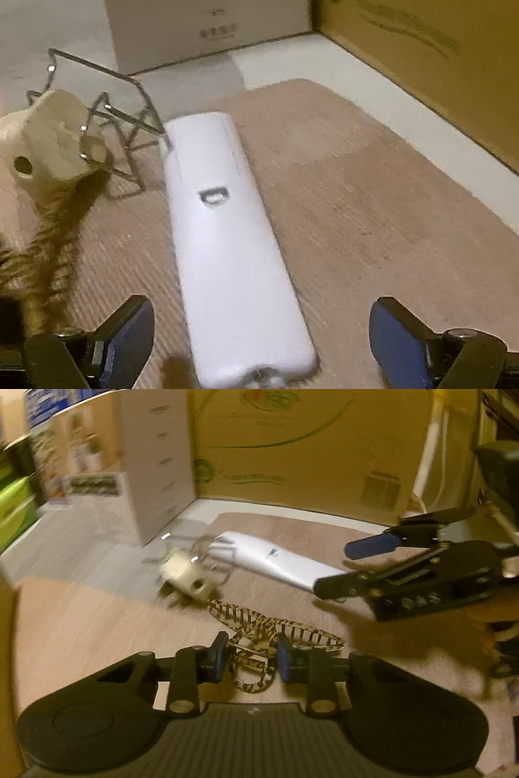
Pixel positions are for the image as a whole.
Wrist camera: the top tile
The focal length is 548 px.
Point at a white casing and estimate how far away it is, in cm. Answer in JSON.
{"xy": [234, 249], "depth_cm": 19.8}
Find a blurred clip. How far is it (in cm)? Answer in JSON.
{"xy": [51, 249], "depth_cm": 21.1}
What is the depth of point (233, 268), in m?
0.192
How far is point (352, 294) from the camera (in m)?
0.192
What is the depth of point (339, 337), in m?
0.178
